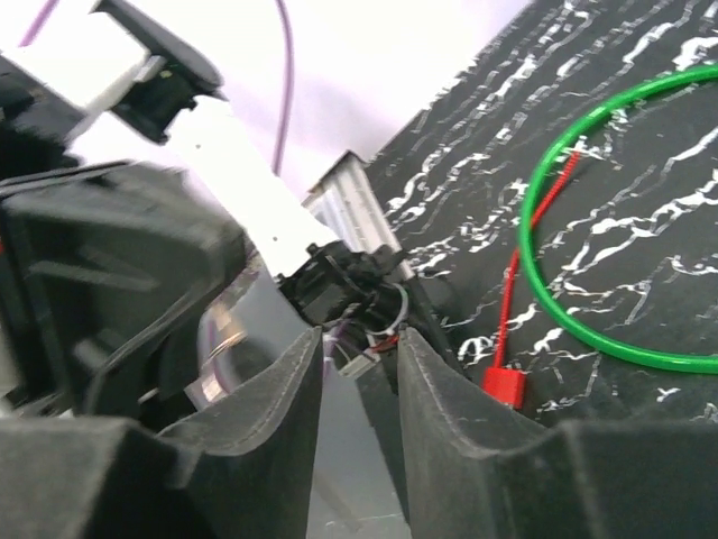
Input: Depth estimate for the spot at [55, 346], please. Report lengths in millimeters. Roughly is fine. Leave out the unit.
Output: 175
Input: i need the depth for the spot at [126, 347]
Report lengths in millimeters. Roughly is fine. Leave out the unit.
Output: 166
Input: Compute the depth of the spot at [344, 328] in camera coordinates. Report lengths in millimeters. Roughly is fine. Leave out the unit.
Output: 537
